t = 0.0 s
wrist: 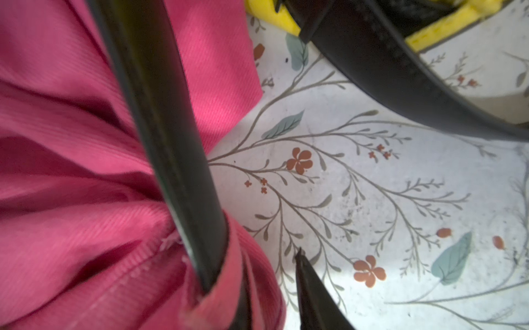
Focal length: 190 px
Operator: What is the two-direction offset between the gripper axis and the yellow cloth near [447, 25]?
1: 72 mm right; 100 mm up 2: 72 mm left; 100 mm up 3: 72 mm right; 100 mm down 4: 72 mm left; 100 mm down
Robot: 1
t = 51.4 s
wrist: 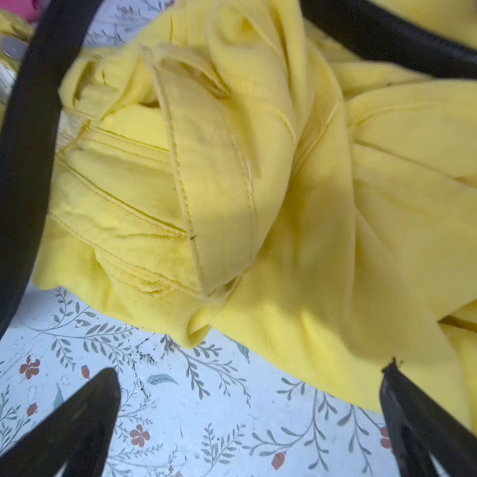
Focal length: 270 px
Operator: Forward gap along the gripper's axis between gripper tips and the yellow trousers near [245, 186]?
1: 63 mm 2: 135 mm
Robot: 1
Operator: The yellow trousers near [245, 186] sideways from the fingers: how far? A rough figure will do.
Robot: 4 mm left
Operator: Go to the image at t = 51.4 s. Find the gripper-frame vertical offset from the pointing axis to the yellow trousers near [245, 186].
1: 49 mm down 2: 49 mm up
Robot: 2
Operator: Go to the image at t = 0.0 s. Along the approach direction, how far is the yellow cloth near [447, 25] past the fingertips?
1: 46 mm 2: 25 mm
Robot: 2
